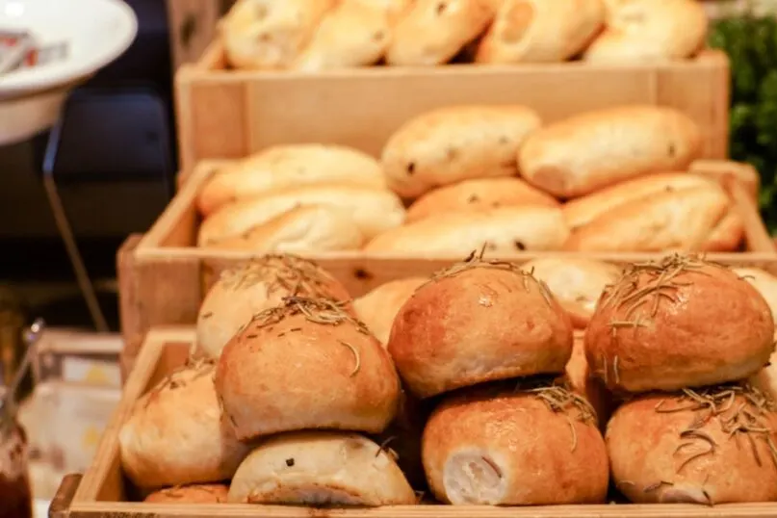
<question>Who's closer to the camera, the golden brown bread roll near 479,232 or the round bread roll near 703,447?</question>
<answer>The nearer one is the round bread roll.</answer>
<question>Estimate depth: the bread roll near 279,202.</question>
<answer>About 100.8 cm from the camera.</answer>
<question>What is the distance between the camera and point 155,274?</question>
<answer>That's 94.9 cm.</answer>
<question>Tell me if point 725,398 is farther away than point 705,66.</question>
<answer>no</answer>
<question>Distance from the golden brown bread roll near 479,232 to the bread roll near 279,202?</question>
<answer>Somewhere around 13.1 cm.</answer>
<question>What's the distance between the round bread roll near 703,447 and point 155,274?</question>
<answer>Looks like 35.8 cm.</answer>
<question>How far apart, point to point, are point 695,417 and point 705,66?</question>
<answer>I'd say 39.8 cm.</answer>
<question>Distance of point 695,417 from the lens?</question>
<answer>Point 695,417 sits about 74.6 cm away.</answer>
